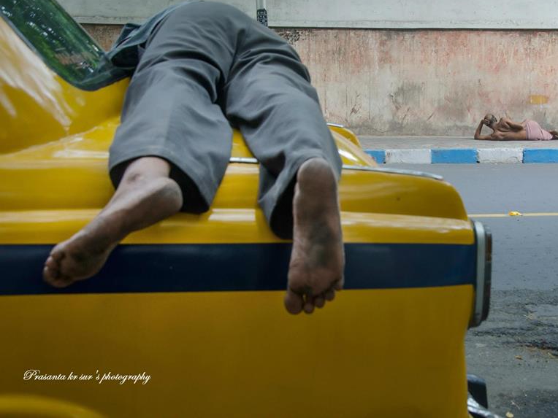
> How far is the taxi tail light at x=482, y=273 from where the picture was taken? Roughly is fine.
2.1 m
> I'd like the distance from the camera to the grey trousers at x=217, y=98. Roughly is fine.
2.3 m
> What's the distance to point x=11, y=277 from the camera position? Roughly is fine.
1.9 m
> Say the depth of point x=212, y=355. Roughly is fine.
2.0 m
> How far does the camera sit from point x=69, y=326? Roughly is fine.
1.9 m
